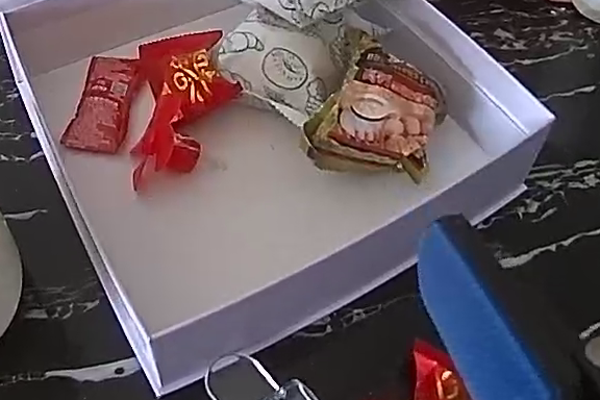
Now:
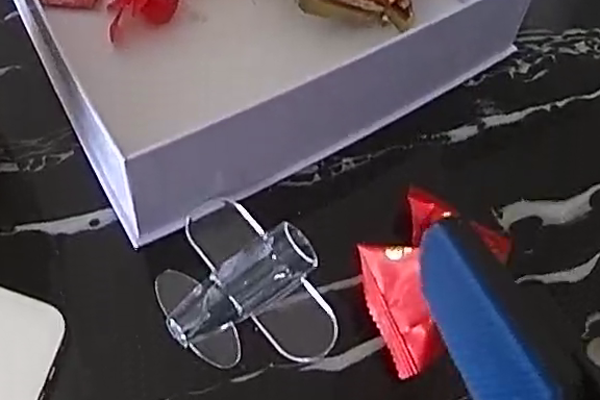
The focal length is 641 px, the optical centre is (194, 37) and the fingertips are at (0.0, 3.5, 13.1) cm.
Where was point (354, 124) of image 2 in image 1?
[366, 277]
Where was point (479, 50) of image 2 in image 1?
[490, 197]
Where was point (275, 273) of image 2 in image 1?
out of view
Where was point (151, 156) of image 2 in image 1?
[174, 333]
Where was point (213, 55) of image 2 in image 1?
[232, 214]
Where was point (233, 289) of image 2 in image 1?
out of view
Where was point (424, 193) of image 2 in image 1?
[428, 348]
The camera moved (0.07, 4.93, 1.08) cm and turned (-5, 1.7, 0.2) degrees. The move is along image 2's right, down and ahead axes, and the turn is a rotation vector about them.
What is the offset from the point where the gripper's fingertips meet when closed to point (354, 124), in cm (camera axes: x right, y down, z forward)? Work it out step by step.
Same point in image 1: (366, 277)
Lens distortion: too large to triangulate
Depth by eye ≈ 27.8 cm
Right of the camera ≈ 7.1 cm
Down from the camera ≈ 3.9 cm
Offset = (right, down, depth) − fingertips = (7.1, 3.9, 27.8) − (0.0, 3.5, 13.1) = (7.1, 0.4, 14.7) cm
Between the fingers? no
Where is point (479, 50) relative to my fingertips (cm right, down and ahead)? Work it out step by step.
Same point in image 1: (490, 197)
Lens distortion: too large to triangulate
Depth by eye ≈ 30.0 cm
Right of the camera ≈ 14.3 cm
Down from the camera ≈ 0.7 cm
Offset = (right, down, depth) − fingertips = (14.3, 0.7, 30.0) − (0.0, 3.5, 13.1) = (14.3, -2.8, 16.9) cm
Between the fingers? no
